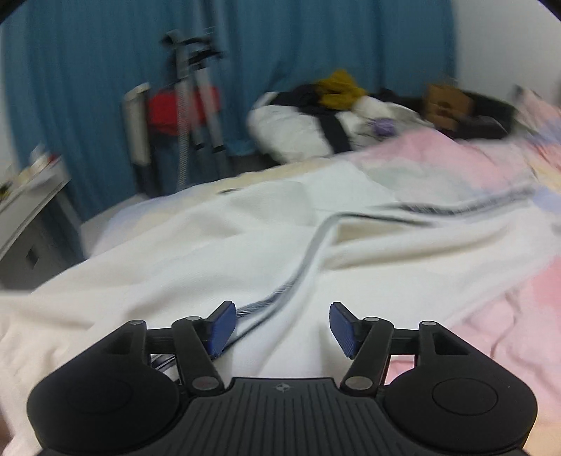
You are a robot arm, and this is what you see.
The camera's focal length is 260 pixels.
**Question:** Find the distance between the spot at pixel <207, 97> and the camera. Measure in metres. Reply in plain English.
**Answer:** The depth at the spot at pixel <207, 97> is 1.034 meters.

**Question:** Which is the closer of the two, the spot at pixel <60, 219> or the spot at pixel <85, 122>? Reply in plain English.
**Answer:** In this photo, of the spot at pixel <60, 219> and the spot at pixel <85, 122>, the one closer to the camera is the spot at pixel <85, 122>.

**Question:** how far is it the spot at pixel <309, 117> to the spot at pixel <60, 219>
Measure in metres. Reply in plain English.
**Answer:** A string stretched from the spot at pixel <309, 117> to the spot at pixel <60, 219> would measure 1.641 meters.

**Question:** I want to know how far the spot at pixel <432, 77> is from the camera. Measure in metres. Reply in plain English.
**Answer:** The spot at pixel <432, 77> appears at a camera distance of 1.312 meters.

